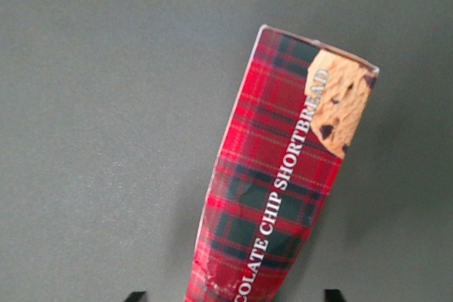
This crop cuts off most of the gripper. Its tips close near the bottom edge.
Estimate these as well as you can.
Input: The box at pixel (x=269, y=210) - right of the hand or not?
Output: Yep
